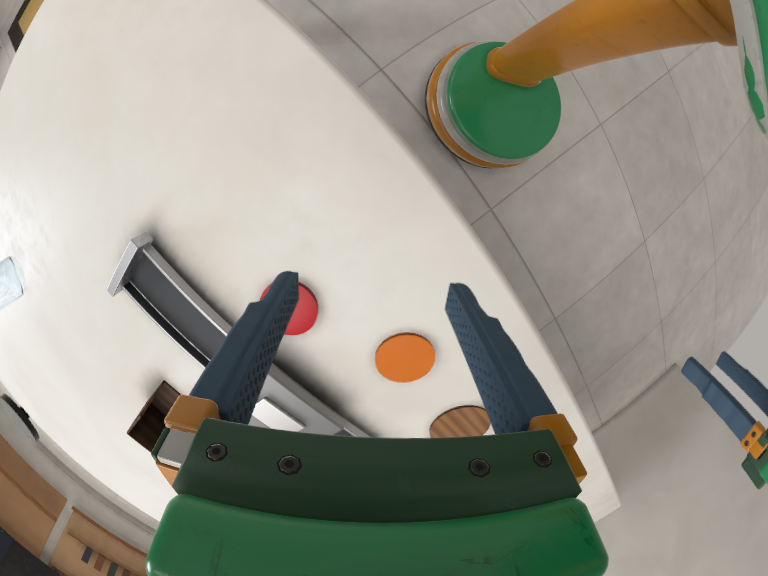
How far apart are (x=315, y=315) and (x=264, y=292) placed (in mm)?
64

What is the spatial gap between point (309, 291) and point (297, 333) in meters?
0.057

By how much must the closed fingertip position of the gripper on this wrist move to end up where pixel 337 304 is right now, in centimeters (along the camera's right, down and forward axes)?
(-4.7, 1.7, 18.4)

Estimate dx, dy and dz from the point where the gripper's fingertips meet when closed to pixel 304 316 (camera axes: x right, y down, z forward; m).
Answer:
(-0.084, 0.031, 0.177)

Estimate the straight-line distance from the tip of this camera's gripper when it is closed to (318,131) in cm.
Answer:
19.5

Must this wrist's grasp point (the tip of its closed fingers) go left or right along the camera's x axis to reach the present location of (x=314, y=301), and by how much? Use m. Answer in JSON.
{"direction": "left", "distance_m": 0.071}

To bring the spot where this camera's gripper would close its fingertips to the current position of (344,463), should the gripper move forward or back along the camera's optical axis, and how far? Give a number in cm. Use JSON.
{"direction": "back", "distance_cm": 11.6}

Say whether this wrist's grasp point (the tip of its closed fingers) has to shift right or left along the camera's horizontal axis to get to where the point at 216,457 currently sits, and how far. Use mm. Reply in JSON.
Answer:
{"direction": "left", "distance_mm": 27}

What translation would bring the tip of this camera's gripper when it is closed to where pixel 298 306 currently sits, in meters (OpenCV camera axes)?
(-0.090, 0.019, 0.171)

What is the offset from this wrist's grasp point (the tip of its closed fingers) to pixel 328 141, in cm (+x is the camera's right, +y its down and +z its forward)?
(-4.8, -14.4, 11.0)

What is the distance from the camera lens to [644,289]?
3.935ft

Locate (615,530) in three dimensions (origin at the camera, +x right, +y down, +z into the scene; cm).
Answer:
(132.7, 139.0, 104.4)

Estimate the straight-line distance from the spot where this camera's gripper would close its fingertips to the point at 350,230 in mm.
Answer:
164

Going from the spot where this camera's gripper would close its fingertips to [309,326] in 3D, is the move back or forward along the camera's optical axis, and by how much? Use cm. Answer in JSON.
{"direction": "forward", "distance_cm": 18.5}

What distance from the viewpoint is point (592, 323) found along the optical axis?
1260mm

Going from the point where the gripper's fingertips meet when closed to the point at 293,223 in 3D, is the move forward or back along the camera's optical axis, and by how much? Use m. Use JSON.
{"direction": "forward", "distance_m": 0.143}

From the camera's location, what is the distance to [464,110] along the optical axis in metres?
0.713

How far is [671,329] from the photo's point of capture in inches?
52.47

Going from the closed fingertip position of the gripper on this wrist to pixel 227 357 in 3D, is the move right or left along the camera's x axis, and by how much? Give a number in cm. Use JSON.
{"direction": "left", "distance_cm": 4.5}

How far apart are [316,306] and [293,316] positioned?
0.098ft
